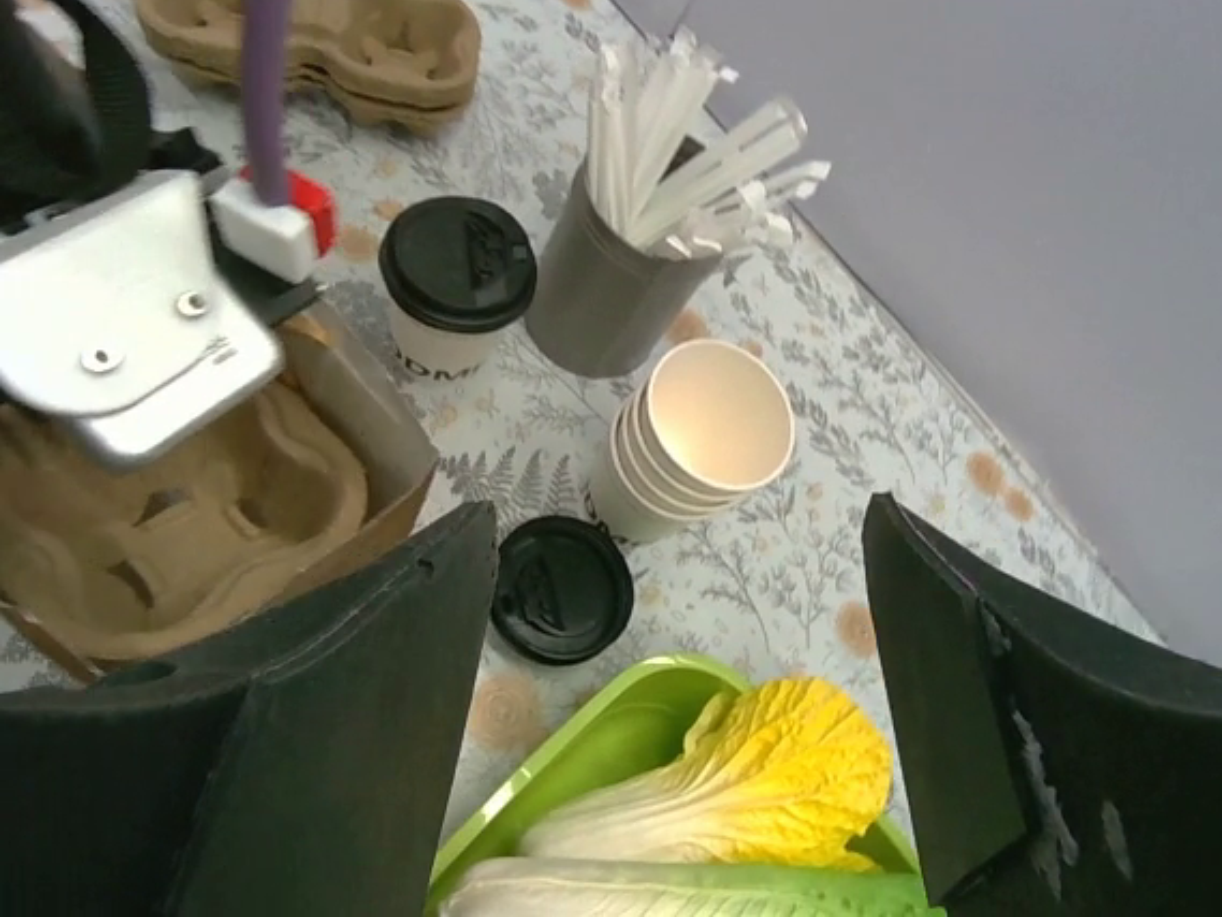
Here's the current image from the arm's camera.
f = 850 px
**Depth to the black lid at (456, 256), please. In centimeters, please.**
That's 48.4 centimetres.

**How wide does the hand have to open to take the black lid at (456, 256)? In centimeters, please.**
Around 8.6 centimetres, I'd say.

